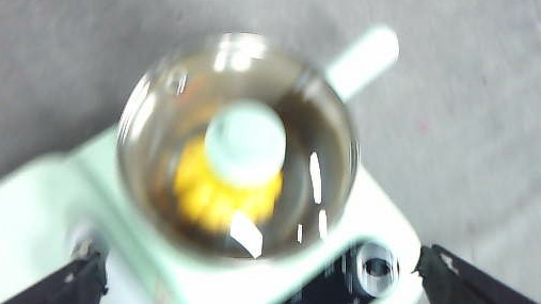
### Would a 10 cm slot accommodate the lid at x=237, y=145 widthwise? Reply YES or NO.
NO.

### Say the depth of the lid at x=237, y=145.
The range from the camera to the lid at x=237, y=145 is 27.4 cm.

